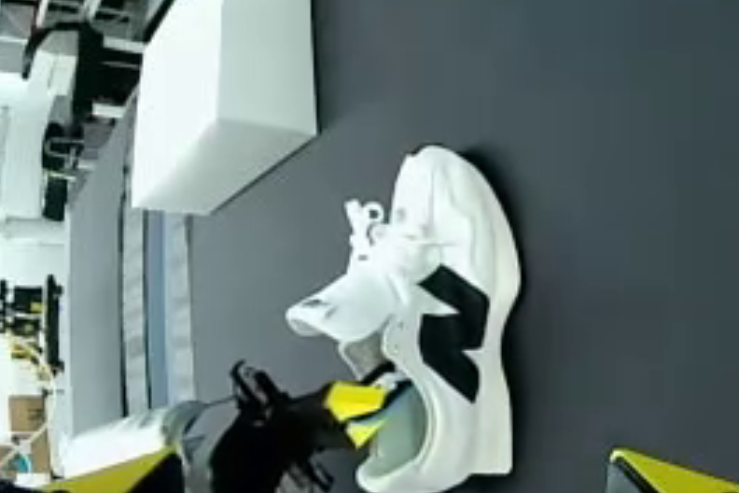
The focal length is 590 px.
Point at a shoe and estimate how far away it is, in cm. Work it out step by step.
Position in the image: (432, 278)
Opposite edges: (369, 205), (487, 475)
Apparent size = √((487 - 369)² + (475 - 205)²) = 295 px
Physical size ≈ 24.2 cm
Depth = focal length · physical size / apparent size = 590 · 24.2 / 295 = 48.4 cm
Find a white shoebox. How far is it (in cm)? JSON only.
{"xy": [228, 96], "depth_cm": 65.0}
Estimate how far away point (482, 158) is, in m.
0.512
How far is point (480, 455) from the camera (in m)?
0.441
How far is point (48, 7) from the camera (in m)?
4.185
